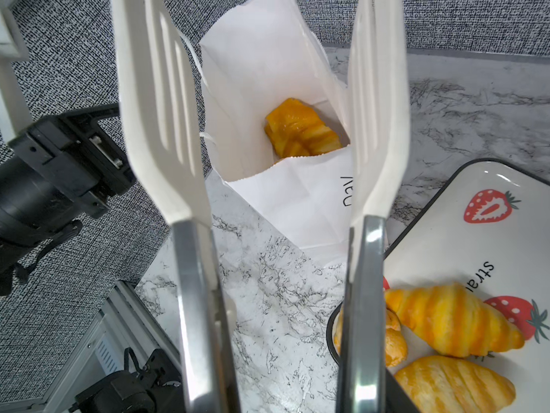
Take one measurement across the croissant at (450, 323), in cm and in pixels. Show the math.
True span ≈ 7.5 cm
Edge pixels: (433, 348), (471, 294)
Span in pixels = √((471 − 433)² + (348 − 294)²) = 66 px
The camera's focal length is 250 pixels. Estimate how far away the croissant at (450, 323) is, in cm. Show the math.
Distance from the camera = focal length × true span / span in pixels = 250 × 7.5 / 66 = 28.4 cm
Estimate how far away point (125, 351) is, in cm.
45.0
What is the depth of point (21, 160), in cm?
18.4
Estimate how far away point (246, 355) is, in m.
0.420
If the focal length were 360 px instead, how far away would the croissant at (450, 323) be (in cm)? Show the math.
Distance from the camera = focal length × true span / span in pixels = 360 × 7.5 / 66 = 40.9 cm
